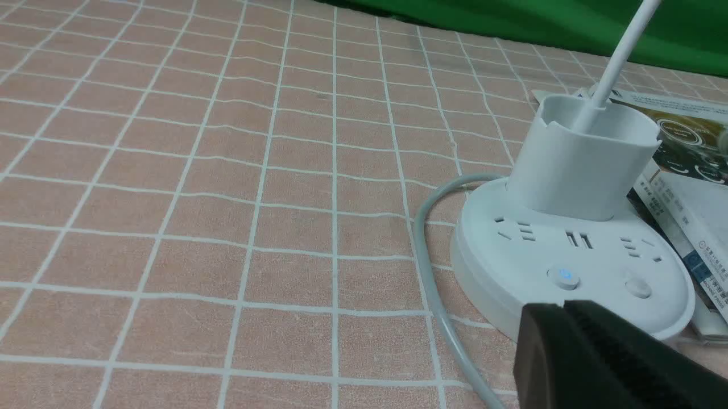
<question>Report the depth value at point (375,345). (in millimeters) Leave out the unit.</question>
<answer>270</answer>
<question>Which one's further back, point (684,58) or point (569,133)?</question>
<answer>point (684,58)</answer>
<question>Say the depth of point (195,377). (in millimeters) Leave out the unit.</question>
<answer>241</answer>
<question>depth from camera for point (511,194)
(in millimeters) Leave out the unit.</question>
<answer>337</answer>
